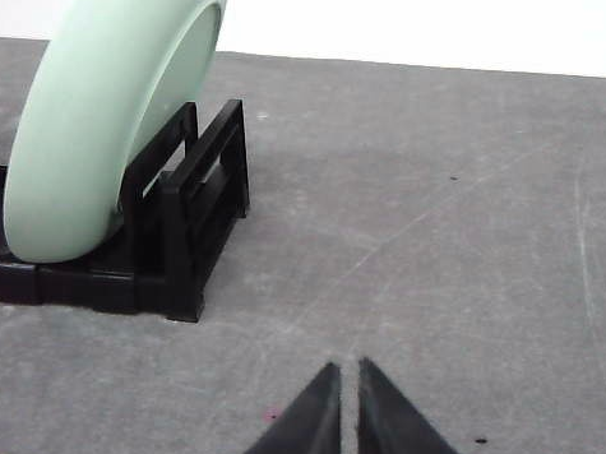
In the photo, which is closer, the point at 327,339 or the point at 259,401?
the point at 259,401

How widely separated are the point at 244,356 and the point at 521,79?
510 millimetres

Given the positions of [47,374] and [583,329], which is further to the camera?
[583,329]

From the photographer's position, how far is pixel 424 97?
59.2 centimetres

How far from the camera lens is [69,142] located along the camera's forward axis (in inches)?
8.92

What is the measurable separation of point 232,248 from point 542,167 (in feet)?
0.871

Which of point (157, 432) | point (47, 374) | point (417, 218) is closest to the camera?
point (157, 432)

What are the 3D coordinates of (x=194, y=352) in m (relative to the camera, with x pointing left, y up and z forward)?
(0.053, -0.062, 0.286)

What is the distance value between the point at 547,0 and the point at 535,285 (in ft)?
1.422

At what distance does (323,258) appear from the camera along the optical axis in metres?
0.353

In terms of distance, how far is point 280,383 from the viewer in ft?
0.881

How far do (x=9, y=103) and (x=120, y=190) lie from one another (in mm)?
352

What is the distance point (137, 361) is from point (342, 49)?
509mm

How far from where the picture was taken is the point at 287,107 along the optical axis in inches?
22.11

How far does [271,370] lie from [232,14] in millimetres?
525

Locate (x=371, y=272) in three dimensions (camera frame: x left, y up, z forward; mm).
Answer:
(-41, -27, 341)

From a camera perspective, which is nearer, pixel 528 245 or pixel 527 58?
pixel 528 245

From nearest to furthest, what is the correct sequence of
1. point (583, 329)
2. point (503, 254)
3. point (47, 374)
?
point (47, 374), point (583, 329), point (503, 254)

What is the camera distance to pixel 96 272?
30.3 cm

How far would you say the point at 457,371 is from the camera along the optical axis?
27.3 centimetres

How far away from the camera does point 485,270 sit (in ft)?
1.122

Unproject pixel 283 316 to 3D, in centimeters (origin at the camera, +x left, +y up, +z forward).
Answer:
(1.0, -4.8, 30.8)

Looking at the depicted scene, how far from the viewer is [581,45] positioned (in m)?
0.645
